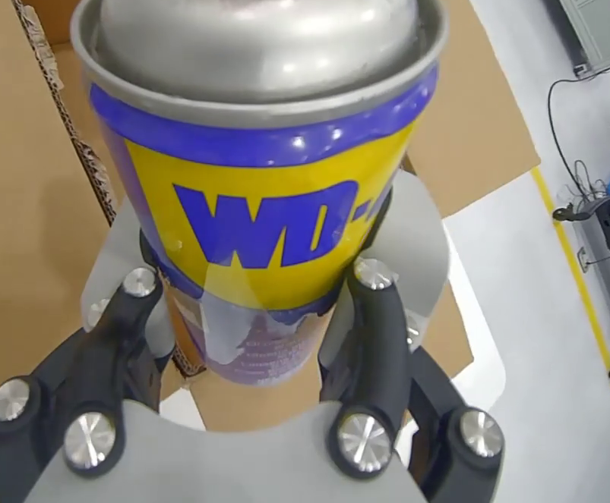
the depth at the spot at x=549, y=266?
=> 207.8 cm.
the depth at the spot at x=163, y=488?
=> 5.6 cm.
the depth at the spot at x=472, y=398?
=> 59.0 cm.
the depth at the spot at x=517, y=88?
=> 218.4 cm.
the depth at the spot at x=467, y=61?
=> 31.5 cm.
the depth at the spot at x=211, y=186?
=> 5.8 cm.
